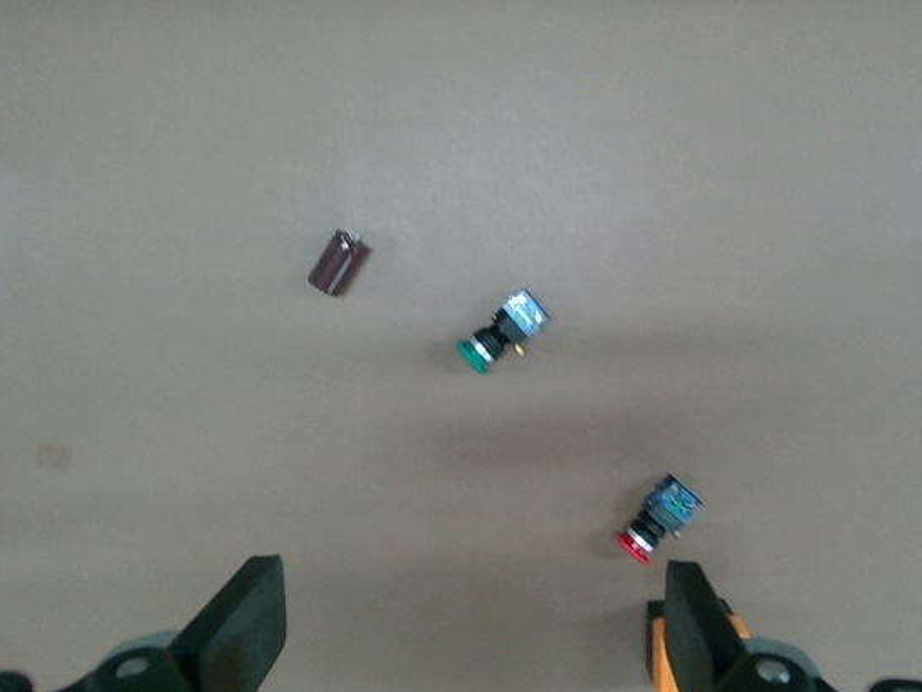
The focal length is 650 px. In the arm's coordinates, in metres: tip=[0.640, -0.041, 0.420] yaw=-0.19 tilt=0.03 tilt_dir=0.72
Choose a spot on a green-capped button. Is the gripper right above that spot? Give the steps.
Green-capped button: pixel (502, 331)
Where the gripper would land: (498, 361)
Gap right in the picture ≈ 0.004 m
Gap up in the picture ≈ 0.028 m
Picture right, in the arm's axes = (cos(yaw), sin(yaw)) = (cos(-0.19), sin(-0.19)) = (0.982, -0.189)
Picture up, in the arm's axes = (-sin(yaw), cos(yaw)) = (0.189, 0.982)
Move = gap right × picture right + gap up × picture up = 0.004 × (0.982, -0.189) + 0.028 × (0.189, 0.982) = (0.009, 0.027) m
Goal = tip + move = (0.640, -0.041) + (0.009, 0.027) = (0.649, -0.014) m
Length of the move = √(0.009² + 0.027²) = 0.028 m
Lined up (within 0.02 m)? 0.028 ≥ 0.02, so no
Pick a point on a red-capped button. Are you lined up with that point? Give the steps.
Red-capped button: pixel (659, 519)
Where the gripper would land: (498, 361)
Gap right in the picture ≈ 0.140 m
Gap up in the picture ≈ -0.142 m
Picture right, in the arm's axes = (cos(yaw), sin(yaw)) = (cos(-0.19), sin(-0.19)) = (0.982, -0.189)
Picture up, in the arm's axes = (-sin(yaw), cos(yaw)) = (0.189, 0.982)
Move = gap right × picture right + gap up × picture up = 0.140 × (0.982, -0.189) + (-0.142) × (0.189, 0.982) = (0.111, -0.166) m
Goal = tip + move = (0.640, -0.041) + (0.111, -0.166) = (0.751, -0.207) m
Length of the move = √(0.111² + (-0.166)²) = 0.200 m
Lined up (within 0.02 m)? 0.200 ≥ 0.02, so no
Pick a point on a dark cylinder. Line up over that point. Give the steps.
Dark cylinder: pixel (336, 261)
Where the gripper would land: (498, 361)
Gap right in the picture ≈ -0.134 m
Gap up in the picture ≈ 0.090 m
Picture right, in the arm's axes = (cos(yaw), sin(yaw)) = (cos(-0.19), sin(-0.19)) = (0.982, -0.189)
Picture up, in the arm's axes = (-sin(yaw), cos(yaw)) = (0.189, 0.982)
Move = gap right × picture right + gap up × picture up = -0.134 × (0.982, -0.189) + 0.090 × (0.189, 0.982) = (-0.115, 0.114) m
Goal = tip + move = (0.640, -0.041) + (-0.115, 0.114) = (0.525, 0.073) m
Length of the move = √((-0.115)² + 0.114²) = 0.162 m
Lined up before moving (within 0.02 m)? 0.162 ≥ 0.02, so no
